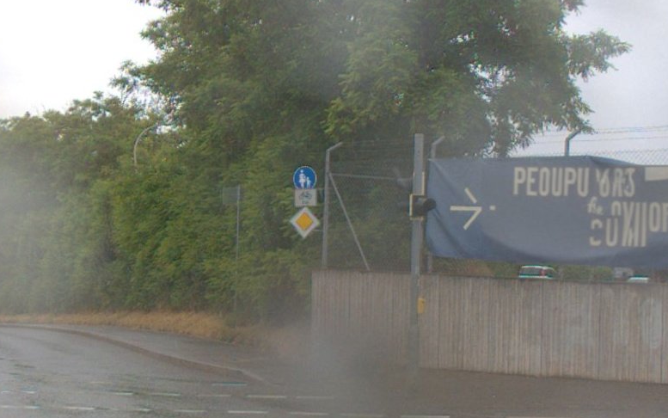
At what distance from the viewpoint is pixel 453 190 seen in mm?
22264

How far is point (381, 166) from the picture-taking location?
27.6 m

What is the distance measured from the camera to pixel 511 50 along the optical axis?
88.7 feet

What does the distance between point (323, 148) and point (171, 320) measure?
14904mm

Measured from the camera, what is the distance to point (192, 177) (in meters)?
47.9

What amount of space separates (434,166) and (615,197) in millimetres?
3389

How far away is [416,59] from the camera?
82.9 feet

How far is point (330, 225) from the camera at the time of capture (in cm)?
2460

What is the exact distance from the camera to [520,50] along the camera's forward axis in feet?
89.3

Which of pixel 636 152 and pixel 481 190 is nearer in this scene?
pixel 636 152

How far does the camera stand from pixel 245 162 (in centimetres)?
3635

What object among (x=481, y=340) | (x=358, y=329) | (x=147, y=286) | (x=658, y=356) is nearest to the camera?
(x=658, y=356)

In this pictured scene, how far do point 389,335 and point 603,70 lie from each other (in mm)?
6826

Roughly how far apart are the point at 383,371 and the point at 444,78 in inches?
234

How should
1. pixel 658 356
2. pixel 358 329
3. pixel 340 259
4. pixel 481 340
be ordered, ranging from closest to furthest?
pixel 658 356, pixel 481 340, pixel 358 329, pixel 340 259

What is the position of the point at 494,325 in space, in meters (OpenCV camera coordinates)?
(2.43, 1.70, 21.45)

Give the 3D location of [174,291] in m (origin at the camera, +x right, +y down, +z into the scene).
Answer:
(-5.31, 2.61, 45.89)

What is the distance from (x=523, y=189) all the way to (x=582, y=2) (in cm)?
890

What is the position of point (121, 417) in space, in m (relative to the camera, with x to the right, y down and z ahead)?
(-2.35, 2.21, 15.21)

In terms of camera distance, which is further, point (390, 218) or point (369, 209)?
point (369, 209)

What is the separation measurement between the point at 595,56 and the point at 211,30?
1143 cm

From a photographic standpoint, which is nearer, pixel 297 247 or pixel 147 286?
pixel 297 247

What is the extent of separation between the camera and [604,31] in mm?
26044
